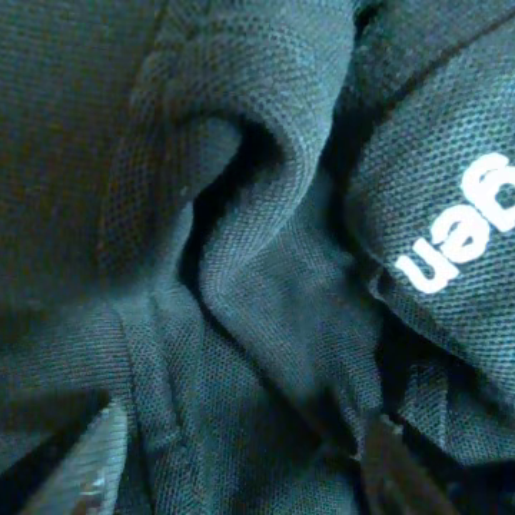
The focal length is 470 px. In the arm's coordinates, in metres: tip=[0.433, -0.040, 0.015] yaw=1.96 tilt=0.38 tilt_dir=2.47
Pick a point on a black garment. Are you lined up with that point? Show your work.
Black garment: pixel (139, 178)
Where the gripper would land: (231, 401)
Offset right in the picture ≈ -0.017 m
Offset up in the picture ≈ 0.050 m
Picture right, in the arm's axes = (cos(yaw), sin(yaw)) = (cos(1.96), sin(1.96)) = (-0.379, 0.925)
Picture up, in the arm's axes = (-sin(yaw), cos(yaw)) = (-0.925, -0.379)
Move = offset right · picture right + offset up · picture up = -0.017 · (-0.379, 0.925) + 0.050 · (-0.925, -0.379) = (-0.040, -0.035) m
Goal = tip + move = (0.433, -0.040) + (-0.040, -0.035) = (0.393, -0.075) m
Length of the move = √((-0.040)² + (-0.035)²) = 0.053 m
Lined up (within 0.02 m)? 0.053 ≥ 0.02, so no
